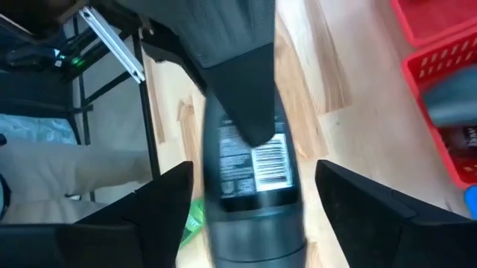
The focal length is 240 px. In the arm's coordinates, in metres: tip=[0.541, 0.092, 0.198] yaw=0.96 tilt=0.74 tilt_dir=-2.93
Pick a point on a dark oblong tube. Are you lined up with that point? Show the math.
Dark oblong tube: at (253, 161)
Where the gripper would land if it went straight down: (259, 174)
Offset right in the picture ≈ 0.006 m (measured parallel to the ground, though from here the point appears left of the landing spot)
Offset up in the picture ≈ 0.005 m
Picture right, in the arm's axes = (cos(yaw), sin(yaw)) = (cos(0.96), sin(0.96)) = (0.574, 0.819)
Picture up, in the arm's axes = (-sin(yaw), cos(yaw)) = (-0.819, 0.574)
Move = offset right × picture right + offset up × picture up = 0.006 × (0.574, 0.819) + 0.005 × (-0.819, 0.574) = (-0.001, 0.008) m
Goal = tip + move = (0.541, 0.092) + (-0.001, 0.008) = (0.540, 0.100) m
Distance to move = √((-0.001)² + 0.008²) = 0.008 m
Lined up (within 0.02 m)? 0.008 < 0.02, so yes
